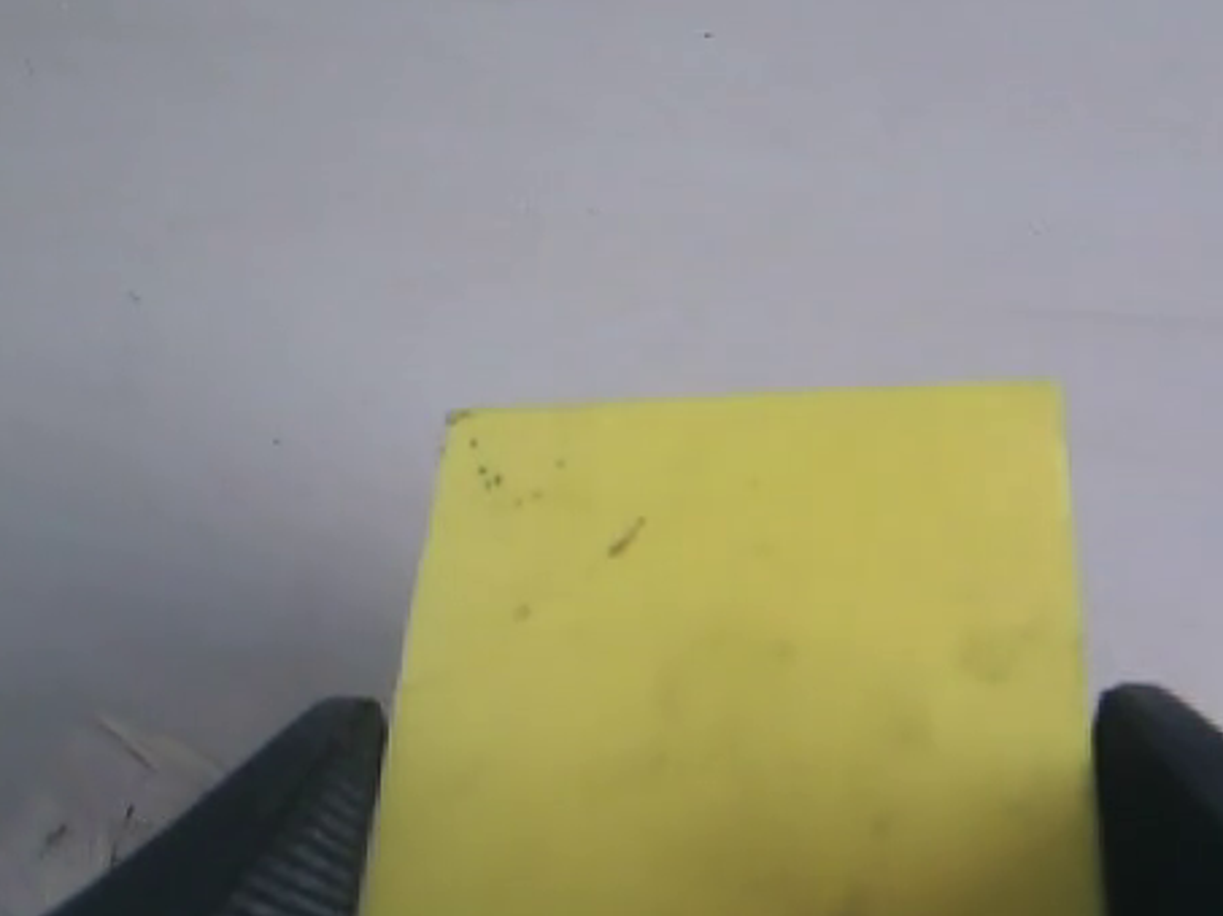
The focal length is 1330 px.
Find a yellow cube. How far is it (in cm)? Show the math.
Position in the image: (735, 809)
Edge pixels: (392, 745), (1086, 745)
Size in pixels = 1086 - 392 = 694 px
Actual size ≈ 5.7 cm
Distance from the camera = focal length × actual size / size in pixels = 1330 × 5.7 / 694 = 10.9 cm
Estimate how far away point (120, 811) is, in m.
0.274
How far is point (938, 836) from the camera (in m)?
0.101
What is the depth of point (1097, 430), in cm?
29.0
